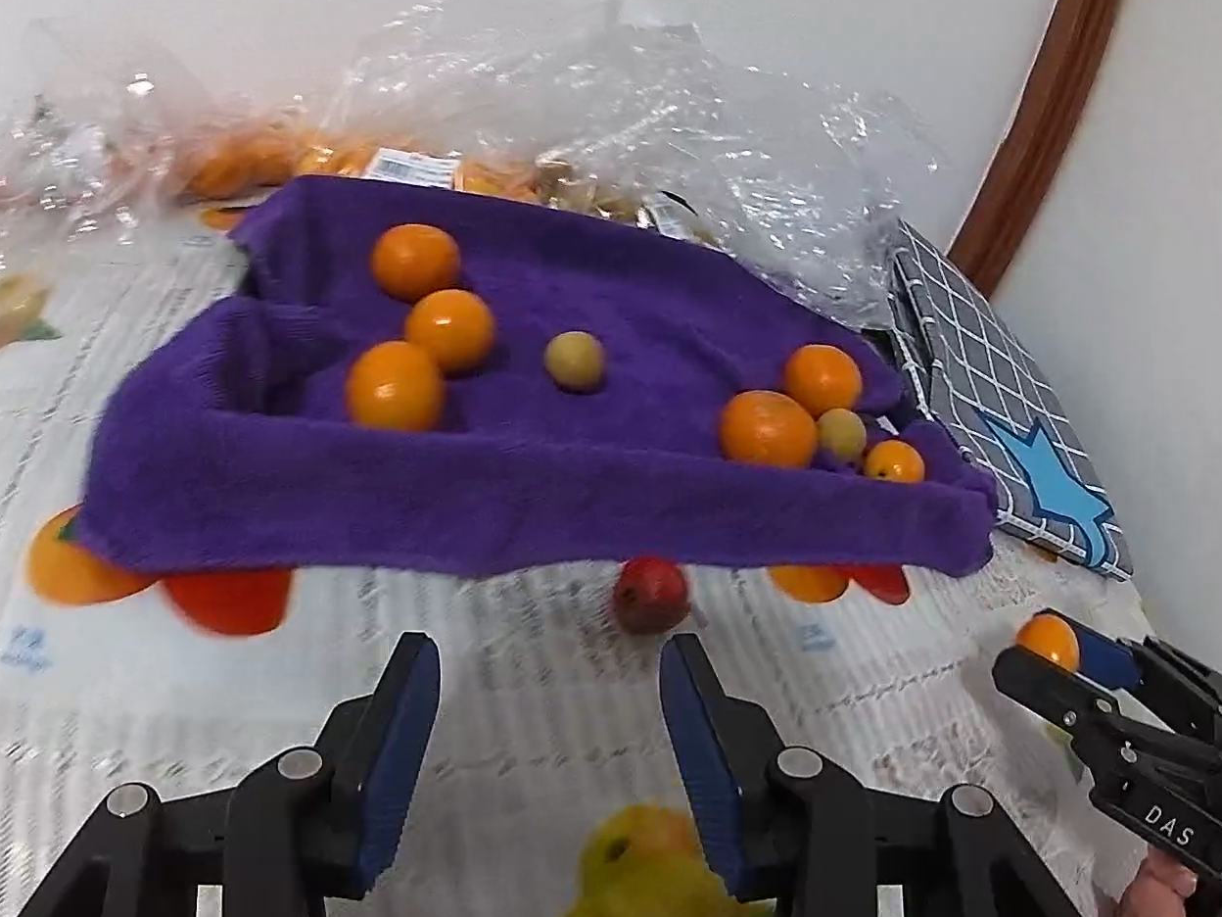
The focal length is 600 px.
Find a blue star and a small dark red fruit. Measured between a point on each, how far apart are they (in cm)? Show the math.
Blue star: at (1058, 493), depth ~ 32.6 cm
Small dark red fruit: at (650, 600), depth ~ 16.7 cm
Gap in the image plane ~ 34.4 cm
Depth gap = 32.6 - 16.7 = 15.9 cm
Total distance = sqrt(gap in the image plane**2 + depth gap**2) = sqrt(34.4**2 + 15.9**2) = 37.9 cm
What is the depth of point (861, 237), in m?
0.360
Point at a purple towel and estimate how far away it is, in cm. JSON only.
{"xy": [226, 449], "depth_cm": 13.8}
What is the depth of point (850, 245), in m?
0.365
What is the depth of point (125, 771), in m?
0.102
